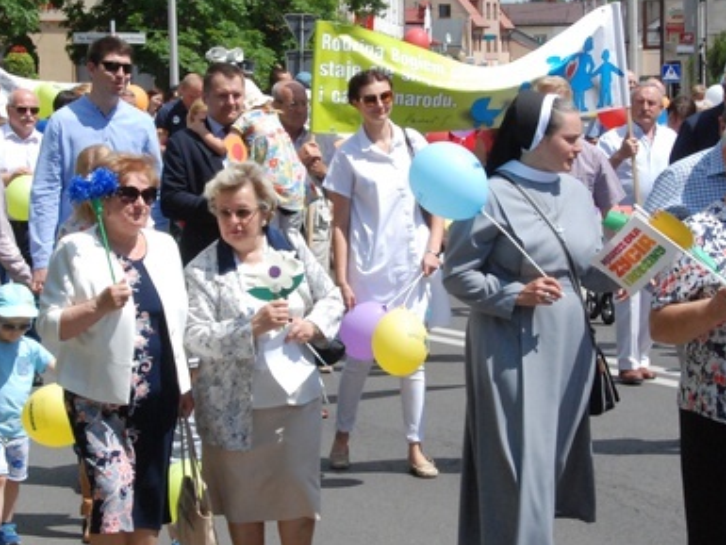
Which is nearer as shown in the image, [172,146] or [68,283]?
[68,283]

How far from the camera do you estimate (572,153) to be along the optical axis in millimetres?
6754

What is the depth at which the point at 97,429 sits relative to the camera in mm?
6288

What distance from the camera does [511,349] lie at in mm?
6610

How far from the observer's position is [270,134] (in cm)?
935

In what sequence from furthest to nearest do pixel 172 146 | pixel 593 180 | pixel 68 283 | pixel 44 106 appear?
pixel 44 106
pixel 593 180
pixel 172 146
pixel 68 283

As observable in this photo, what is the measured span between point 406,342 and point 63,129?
2.22m

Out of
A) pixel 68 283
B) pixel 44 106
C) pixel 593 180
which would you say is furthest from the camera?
pixel 44 106

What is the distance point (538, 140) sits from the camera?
22.2 feet

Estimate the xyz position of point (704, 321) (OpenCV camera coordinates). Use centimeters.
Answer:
(102, 15, 530)

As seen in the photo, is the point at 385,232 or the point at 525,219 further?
the point at 385,232

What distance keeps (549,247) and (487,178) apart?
0.44 meters

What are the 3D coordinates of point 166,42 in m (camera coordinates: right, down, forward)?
(-4.94, -5.80, 44.97)

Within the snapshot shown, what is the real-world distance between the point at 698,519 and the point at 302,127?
6.91 metres

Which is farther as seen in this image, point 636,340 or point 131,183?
point 636,340

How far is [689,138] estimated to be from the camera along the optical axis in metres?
9.25

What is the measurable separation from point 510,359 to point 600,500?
251cm

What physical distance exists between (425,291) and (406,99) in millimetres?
3198

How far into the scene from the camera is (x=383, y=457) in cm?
1016

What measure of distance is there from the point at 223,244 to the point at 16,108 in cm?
884

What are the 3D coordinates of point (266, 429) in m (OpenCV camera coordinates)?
(-0.36, 0.58, 6.61)

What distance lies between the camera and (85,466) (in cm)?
635

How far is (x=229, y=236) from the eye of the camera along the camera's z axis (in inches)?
259
